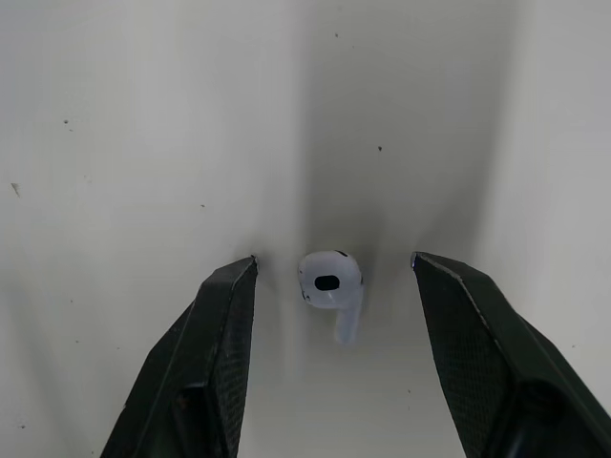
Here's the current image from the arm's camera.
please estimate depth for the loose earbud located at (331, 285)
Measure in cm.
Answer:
9.9
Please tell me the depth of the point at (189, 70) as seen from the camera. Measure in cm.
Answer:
8.4
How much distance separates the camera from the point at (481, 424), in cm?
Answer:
6.7
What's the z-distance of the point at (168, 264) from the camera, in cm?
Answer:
10.2
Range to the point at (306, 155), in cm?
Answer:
9.1
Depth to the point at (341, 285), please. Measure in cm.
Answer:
9.9
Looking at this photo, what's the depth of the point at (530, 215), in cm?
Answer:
9.7
